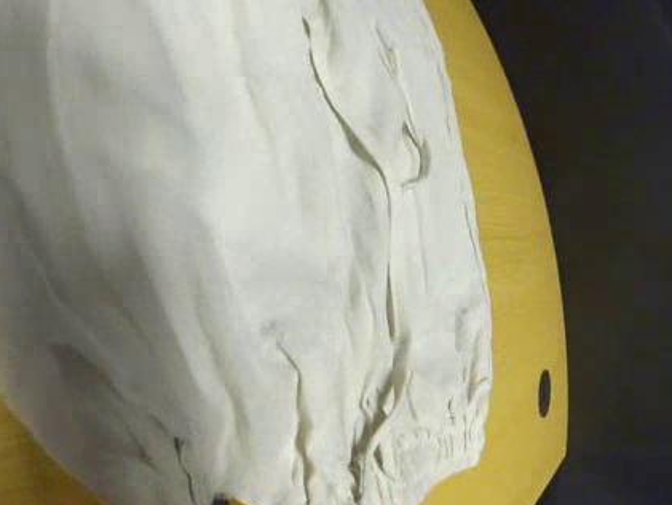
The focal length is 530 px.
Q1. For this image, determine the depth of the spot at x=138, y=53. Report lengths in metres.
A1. 0.148 metres or so.

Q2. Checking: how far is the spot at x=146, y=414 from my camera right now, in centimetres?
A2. That's 12.3 centimetres.

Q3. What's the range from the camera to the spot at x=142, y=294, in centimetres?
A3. Its depth is about 13.1 centimetres.

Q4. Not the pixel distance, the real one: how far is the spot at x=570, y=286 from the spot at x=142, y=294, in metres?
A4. They're about 0.619 metres apart.

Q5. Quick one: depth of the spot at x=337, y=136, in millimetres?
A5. Somewhere near 237 millimetres.

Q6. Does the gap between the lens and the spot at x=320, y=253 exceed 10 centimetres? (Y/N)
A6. Y.

